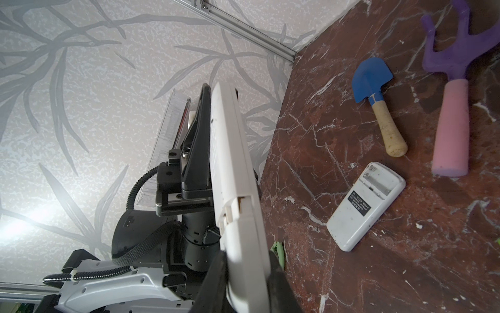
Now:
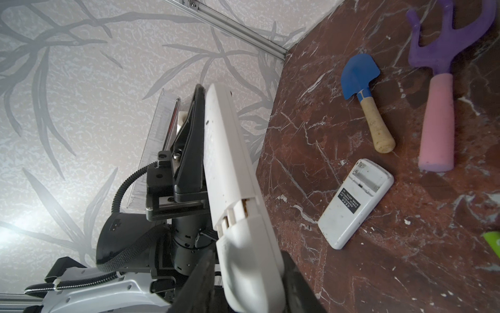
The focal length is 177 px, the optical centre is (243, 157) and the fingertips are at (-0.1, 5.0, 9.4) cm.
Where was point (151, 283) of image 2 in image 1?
[164, 277]
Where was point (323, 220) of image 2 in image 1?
[331, 222]
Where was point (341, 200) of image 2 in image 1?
[351, 203]
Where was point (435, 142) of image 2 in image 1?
[448, 147]
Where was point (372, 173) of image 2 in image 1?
[383, 176]
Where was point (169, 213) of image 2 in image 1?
[177, 209]
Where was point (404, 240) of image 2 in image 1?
[415, 244]
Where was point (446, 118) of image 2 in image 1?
[460, 124]
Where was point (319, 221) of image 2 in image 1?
[327, 223]
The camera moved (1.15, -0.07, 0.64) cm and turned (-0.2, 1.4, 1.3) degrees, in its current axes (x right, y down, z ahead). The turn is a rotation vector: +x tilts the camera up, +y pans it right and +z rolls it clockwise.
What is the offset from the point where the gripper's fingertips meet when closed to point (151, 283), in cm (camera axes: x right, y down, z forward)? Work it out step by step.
In image 1: (164, 277)
Lens distortion: small, but non-square pixels can throw off triangulation
Depth ~ 23.4 cm
Right of the camera ~ -12.1 cm
Down from the camera ~ 15.5 cm
From the fingertips = (right, down, depth) - fingertips = (-12.1, 15.5, 23.4) - (-0.1, 5.0, 9.4) = (-12.0, 10.5, 14.0) cm
Between the fingers? no
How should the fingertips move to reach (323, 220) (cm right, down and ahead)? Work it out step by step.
In image 1: (331, 222)
Lens distortion: small
Corrected for the turn = (331, 222) rotated by (0.2, -1.4, -1.3) degrees = (327, 219)
Shift in x = 327 - 323 = 4 px, too small to triangulate
Depth ~ 30.3 cm
Right of the camera ~ 13.7 cm
Down from the camera ~ 10.0 cm
From the fingertips = (right, down, depth) - fingertips = (13.7, 10.0, 30.3) - (-0.1, 5.0, 9.4) = (13.8, 5.0, 20.9) cm
Between the fingers? no
